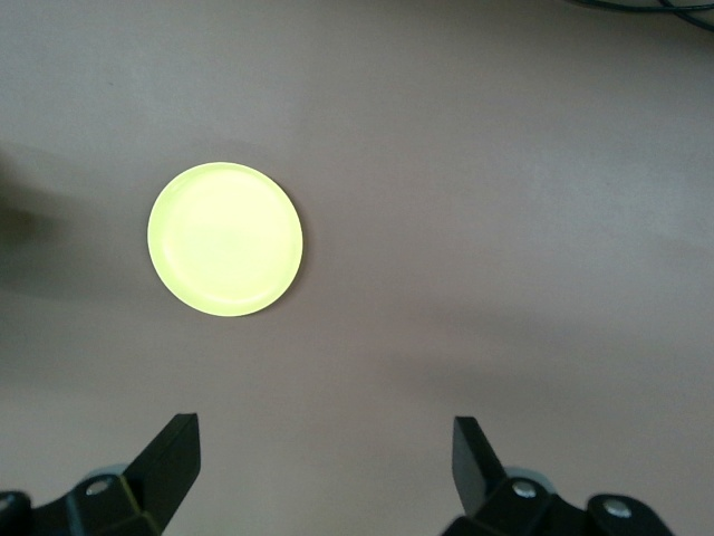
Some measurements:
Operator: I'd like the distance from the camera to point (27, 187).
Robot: Somewhere near 0.513 m.
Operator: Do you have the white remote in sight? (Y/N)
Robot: N
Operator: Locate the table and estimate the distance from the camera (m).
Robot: (325, 437), 0.565 m
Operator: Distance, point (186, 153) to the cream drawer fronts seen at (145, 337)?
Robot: This photo doesn't show any cream drawer fronts.
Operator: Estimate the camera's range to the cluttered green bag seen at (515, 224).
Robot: I don't see the cluttered green bag anywhere in the frame.
